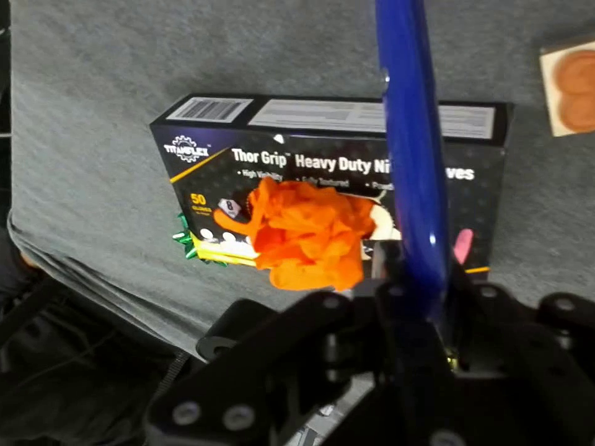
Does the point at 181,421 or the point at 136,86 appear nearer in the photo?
the point at 181,421

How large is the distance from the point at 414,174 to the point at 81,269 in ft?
1.916

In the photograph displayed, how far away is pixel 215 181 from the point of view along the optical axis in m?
0.351

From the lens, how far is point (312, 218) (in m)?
0.277

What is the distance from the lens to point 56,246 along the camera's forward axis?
61.8 centimetres

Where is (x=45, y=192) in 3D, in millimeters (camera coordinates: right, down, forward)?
(-290, -35, 553)

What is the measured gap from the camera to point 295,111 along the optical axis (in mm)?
322

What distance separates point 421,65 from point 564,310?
0.089 meters

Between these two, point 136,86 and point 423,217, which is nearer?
point 423,217

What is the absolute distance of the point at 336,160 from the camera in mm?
293

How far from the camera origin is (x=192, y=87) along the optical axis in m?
0.379

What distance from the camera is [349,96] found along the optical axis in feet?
1.068

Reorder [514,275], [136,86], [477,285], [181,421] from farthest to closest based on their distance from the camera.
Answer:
[136,86] → [514,275] → [477,285] → [181,421]

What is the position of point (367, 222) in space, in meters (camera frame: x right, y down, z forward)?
(0.047, 0.000, 0.304)

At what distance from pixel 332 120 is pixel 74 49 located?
24.8 centimetres

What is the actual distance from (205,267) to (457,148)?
343 millimetres

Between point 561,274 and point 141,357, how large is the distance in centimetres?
70.8

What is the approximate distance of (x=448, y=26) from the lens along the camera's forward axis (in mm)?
272

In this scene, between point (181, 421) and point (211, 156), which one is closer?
point (181, 421)

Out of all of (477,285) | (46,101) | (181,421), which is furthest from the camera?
(46,101)

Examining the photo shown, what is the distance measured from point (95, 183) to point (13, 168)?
0.119m

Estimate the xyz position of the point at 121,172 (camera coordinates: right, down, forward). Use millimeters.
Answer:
(-178, -51, 479)

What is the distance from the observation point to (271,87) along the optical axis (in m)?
0.349
